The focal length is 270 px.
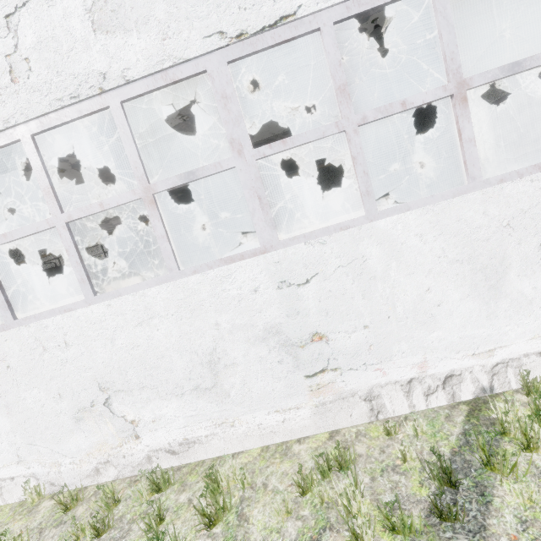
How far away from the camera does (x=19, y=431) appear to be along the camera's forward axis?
4.17 meters

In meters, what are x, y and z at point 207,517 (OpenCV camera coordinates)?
(-0.69, 2.72, 2.98)

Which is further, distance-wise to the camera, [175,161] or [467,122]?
[175,161]

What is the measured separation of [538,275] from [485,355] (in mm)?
1202

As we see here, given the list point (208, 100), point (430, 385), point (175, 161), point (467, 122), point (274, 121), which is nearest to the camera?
point (467, 122)

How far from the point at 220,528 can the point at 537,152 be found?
13218 mm

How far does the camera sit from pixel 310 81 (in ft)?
27.2

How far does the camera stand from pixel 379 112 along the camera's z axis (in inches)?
128

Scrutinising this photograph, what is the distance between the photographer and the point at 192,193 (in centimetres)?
1838

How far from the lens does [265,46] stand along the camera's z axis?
3213 millimetres

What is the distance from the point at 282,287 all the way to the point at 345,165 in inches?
770

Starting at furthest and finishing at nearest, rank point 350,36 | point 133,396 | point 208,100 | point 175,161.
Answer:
point 175,161 → point 208,100 → point 350,36 → point 133,396

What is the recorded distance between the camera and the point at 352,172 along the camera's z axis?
20.5m

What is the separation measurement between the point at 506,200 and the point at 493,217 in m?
0.24

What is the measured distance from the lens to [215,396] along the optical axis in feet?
12.8

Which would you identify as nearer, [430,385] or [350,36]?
[430,385]

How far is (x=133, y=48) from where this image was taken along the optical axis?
3260 mm

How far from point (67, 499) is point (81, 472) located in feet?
1.22

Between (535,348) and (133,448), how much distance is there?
584cm

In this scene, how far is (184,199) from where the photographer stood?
63.9 ft

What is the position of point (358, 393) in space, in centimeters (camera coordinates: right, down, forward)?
(123, 172, 378)

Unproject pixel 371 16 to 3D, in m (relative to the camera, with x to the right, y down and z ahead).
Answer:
(2.33, -5.85, 6.23)

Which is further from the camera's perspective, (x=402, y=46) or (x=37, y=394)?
(x=402, y=46)
